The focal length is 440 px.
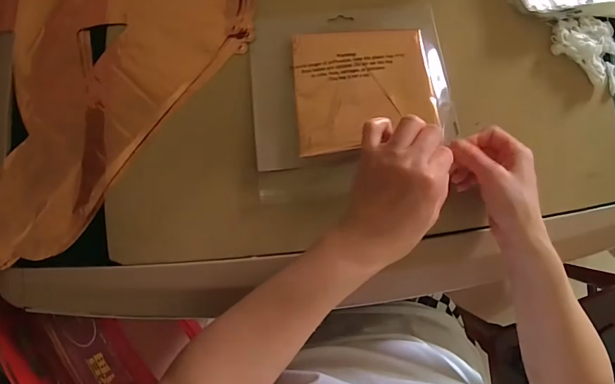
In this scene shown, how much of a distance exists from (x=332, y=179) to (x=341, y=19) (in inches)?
6.76

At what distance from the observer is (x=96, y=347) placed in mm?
649

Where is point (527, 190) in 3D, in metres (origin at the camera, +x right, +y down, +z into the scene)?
(0.188, 0.001, 0.341)

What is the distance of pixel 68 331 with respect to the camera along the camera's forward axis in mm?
591

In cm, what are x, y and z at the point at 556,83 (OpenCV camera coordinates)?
(28.4, -12.3, 43.0)

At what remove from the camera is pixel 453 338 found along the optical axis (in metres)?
0.51

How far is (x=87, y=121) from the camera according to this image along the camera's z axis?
42.3 cm

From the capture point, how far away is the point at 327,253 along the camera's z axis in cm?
33.2

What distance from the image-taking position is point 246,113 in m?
0.42

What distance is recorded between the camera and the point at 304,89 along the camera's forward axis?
0.41 m

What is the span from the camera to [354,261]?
1.081 feet

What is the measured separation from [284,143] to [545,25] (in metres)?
0.34

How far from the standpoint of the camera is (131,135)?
0.42 m

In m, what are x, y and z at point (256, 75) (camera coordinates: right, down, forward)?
(-0.053, -0.115, 0.423)
